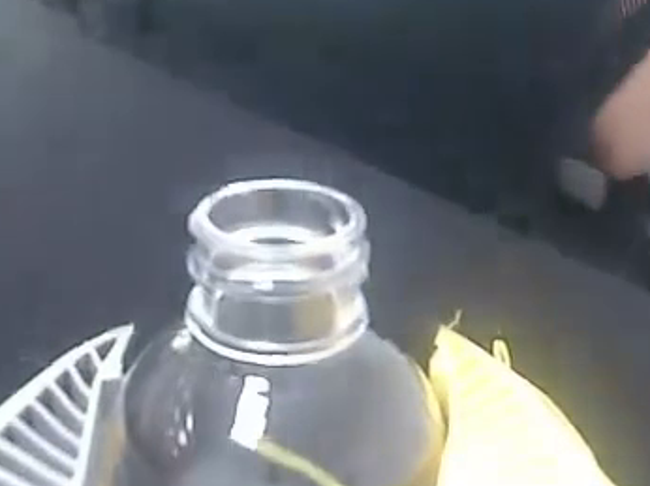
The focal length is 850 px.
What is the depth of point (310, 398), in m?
0.101
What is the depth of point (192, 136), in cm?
42.8
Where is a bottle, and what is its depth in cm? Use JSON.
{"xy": [252, 402], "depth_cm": 10.1}
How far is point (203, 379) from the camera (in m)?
0.105
